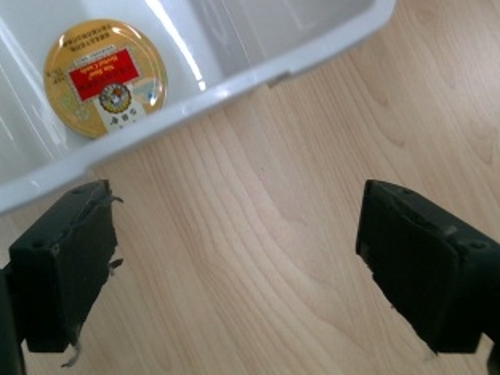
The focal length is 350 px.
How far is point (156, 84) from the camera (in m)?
0.205
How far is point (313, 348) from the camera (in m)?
0.251
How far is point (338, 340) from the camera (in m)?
0.254
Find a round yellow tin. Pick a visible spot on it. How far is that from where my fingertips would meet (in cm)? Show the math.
Where the fingertips would meet: at (235, 202), depth ~ 11.2 cm
Round yellow tin: at (104, 80), depth ~ 20.0 cm
Forward = object depth - fingertip depth = 20.0 - 11.2 = 8.8 cm
Right of the fingertips ~ -6.8 cm
Down from the fingertips ~ -6.5 cm
Straight-line distance = sqrt(forward**2 + right**2 + down**2) = sqrt(8.8**2 + (-6.8)**2 + (-6.5)**2) = 12.9 cm
